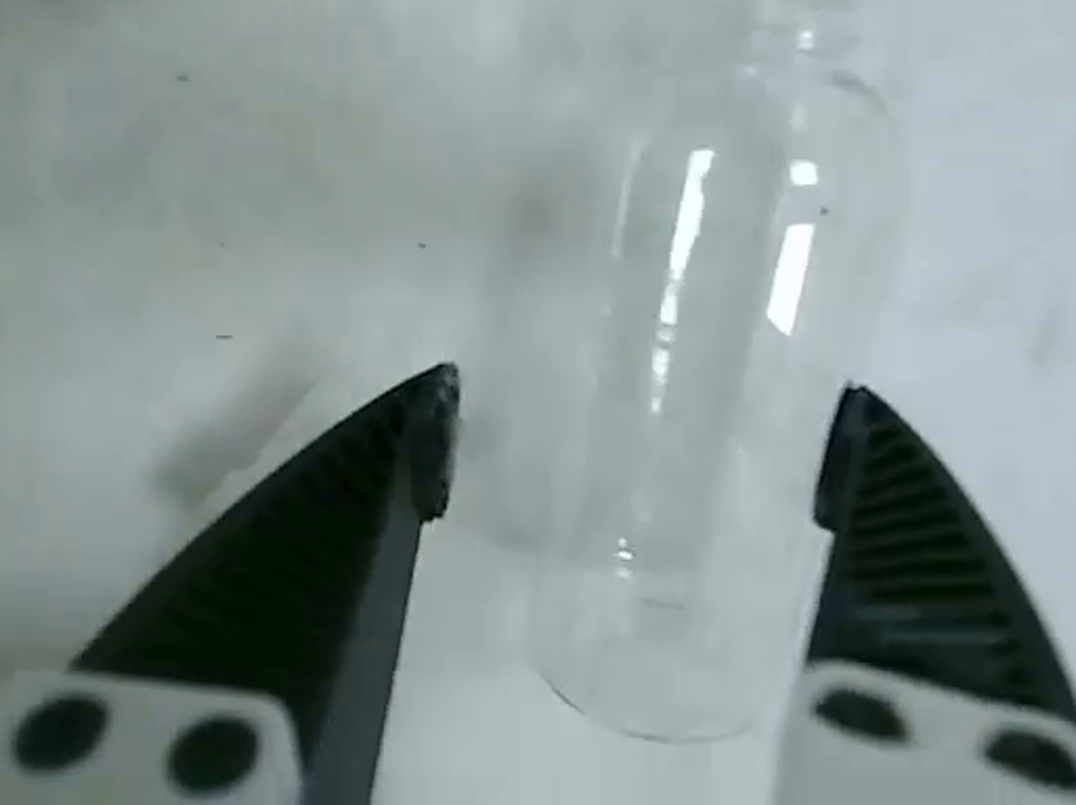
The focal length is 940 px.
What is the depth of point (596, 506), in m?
0.178
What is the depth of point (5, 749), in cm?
7.0
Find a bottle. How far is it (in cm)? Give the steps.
Location: (758, 216)
Edge pixels: (603, 312), (851, 367)
Size in the image = √((851 - 603)² + (367 - 312)²) = 254 px
Actual size ≈ 4.6 cm
Distance from the camera = focal length × actual size / size in the image = 940 × 4.6 / 254 = 17.0 cm
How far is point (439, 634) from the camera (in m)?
0.184
